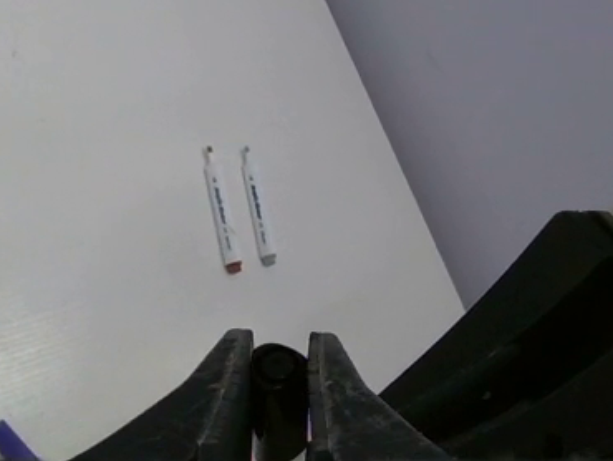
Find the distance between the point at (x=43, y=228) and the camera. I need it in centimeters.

Approximately 40.7 centimeters

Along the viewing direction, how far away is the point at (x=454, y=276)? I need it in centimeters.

Approximately 82.1 centimeters

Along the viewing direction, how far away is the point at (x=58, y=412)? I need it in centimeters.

Approximately 36.7 centimeters

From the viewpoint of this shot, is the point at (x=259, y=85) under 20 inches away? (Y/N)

N

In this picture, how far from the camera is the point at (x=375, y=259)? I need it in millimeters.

Approximately 674 millimeters

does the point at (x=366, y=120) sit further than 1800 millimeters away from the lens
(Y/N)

N

